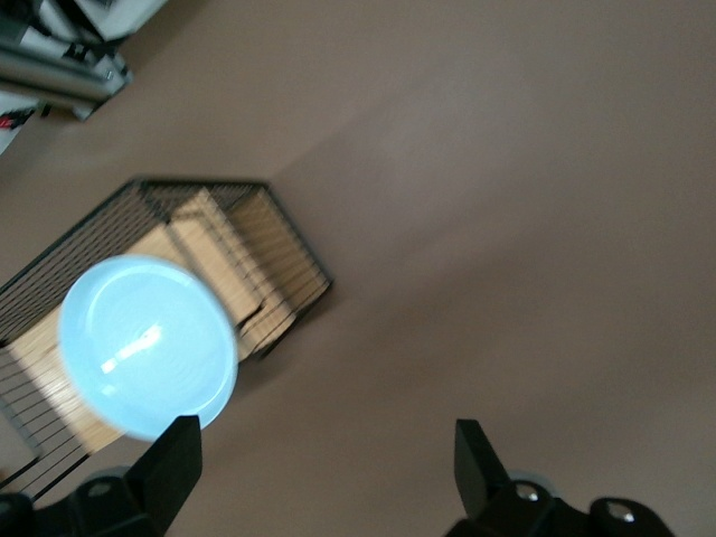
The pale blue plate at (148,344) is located 30.6 centimeters from the end effector's fingertips.
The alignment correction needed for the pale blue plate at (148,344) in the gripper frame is 18.7 centimeters left and 3.7 centimeters down.
